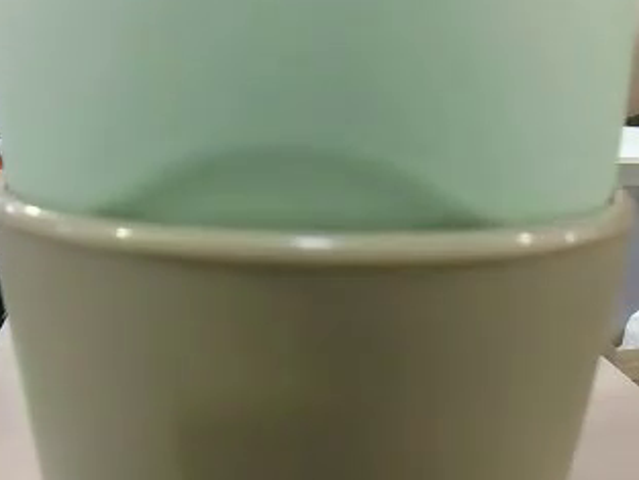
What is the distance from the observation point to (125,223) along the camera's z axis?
0.058 meters

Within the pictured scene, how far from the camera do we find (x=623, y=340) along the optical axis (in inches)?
91.27

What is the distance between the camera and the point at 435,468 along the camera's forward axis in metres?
0.062

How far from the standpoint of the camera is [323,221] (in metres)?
0.057

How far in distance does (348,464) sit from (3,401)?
611 mm

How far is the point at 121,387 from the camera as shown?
6.1 centimetres

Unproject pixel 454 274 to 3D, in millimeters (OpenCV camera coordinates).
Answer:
(10, 3, 55)

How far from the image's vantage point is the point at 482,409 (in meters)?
0.061

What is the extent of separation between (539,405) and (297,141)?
33 millimetres

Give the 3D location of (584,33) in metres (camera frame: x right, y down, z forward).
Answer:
(0.023, -0.018, 0.058)

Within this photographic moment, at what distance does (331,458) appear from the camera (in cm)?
6.0

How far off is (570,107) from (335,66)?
0.069ft

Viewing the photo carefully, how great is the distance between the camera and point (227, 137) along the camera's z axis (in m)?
0.055

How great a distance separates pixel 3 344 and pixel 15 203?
0.722 metres

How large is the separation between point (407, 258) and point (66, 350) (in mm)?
32

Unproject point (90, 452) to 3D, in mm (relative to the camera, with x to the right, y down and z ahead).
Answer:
(-22, 20, 66)

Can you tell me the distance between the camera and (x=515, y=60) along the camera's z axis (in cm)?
5.5

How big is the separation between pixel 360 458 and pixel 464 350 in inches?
0.51
